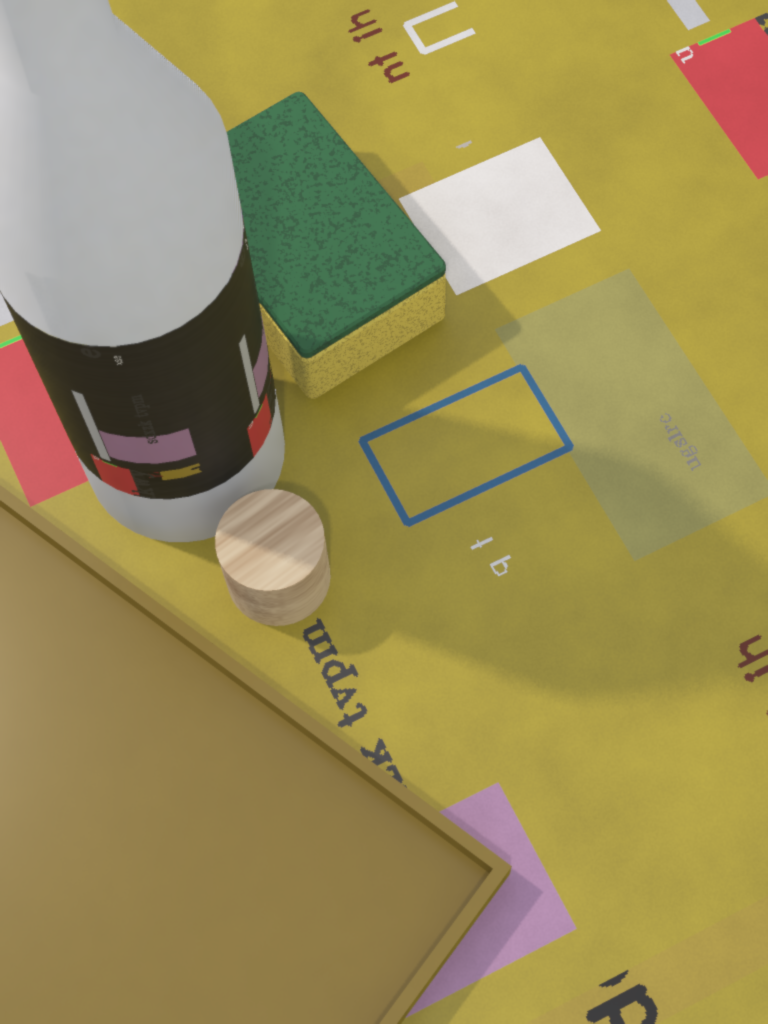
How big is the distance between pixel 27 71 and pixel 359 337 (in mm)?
234

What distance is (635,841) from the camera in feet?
1.84

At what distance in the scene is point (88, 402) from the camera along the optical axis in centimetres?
51.1

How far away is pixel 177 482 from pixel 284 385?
8.9cm

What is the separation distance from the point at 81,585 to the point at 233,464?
0.263 ft

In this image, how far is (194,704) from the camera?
0.58 metres

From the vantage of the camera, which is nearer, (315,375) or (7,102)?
(7,102)

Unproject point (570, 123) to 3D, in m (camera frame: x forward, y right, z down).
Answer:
(0.680, 0.077, -0.161)

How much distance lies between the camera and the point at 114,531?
24.13 inches

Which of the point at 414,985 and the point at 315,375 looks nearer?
the point at 414,985

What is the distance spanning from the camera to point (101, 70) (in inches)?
15.86

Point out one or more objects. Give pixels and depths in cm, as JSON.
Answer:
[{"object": "sponge", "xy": [328, 248], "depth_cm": 61.3}]

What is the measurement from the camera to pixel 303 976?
21.43 inches

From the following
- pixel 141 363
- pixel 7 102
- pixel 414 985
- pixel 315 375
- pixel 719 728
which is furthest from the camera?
pixel 315 375

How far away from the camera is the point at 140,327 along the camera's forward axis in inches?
18.35

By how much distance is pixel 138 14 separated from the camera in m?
0.71

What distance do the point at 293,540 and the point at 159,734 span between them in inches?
3.31

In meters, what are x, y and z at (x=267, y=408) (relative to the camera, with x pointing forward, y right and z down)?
(0.571, -0.041, -0.036)
